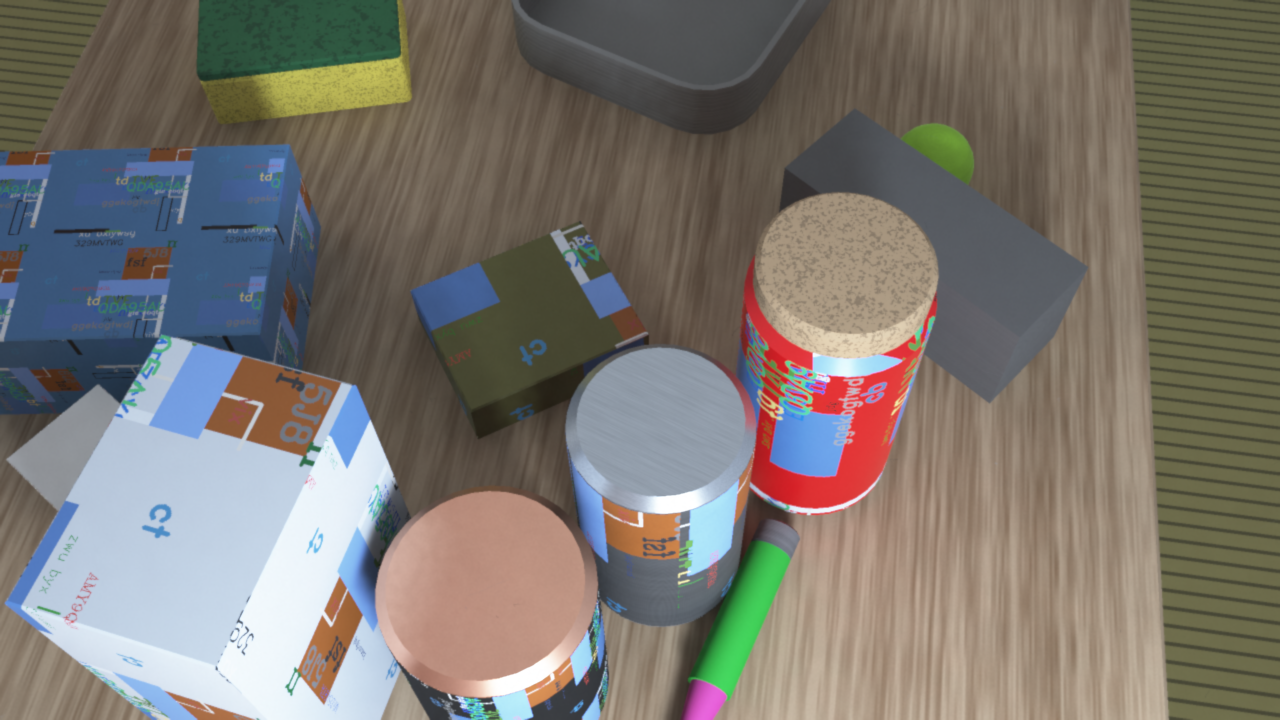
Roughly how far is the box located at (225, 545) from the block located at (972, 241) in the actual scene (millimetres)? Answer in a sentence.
The vector from the box located at (225, 545) to the block located at (972, 241) has a length of 339 mm.

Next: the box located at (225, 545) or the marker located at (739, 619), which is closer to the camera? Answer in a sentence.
Measured from the camera, the closer of the box located at (225, 545) and the marker located at (739, 619) is the box.

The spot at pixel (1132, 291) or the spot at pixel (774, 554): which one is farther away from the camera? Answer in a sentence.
Ranking the spot at pixel (1132, 291) and the spot at pixel (774, 554) by depth, the farther comes out as the spot at pixel (1132, 291).

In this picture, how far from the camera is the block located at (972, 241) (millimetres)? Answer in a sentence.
The distance between the camera and the block located at (972, 241) comes out to 554 mm.

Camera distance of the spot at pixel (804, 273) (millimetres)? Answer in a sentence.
From the viewpoint of this photo, the spot at pixel (804, 273) is 441 mm away.

